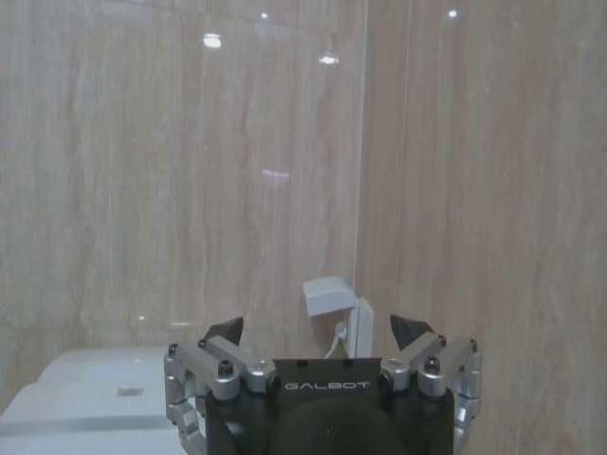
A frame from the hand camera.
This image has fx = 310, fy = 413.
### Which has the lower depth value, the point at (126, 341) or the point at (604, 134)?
The point at (604, 134).

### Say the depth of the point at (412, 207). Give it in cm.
52.8 centimetres.

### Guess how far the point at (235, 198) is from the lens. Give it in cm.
74.5 centimetres.

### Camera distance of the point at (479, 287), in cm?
35.9 centimetres.

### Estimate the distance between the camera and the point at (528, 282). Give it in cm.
29.5 centimetres.

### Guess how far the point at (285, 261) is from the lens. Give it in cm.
77.0 centimetres.

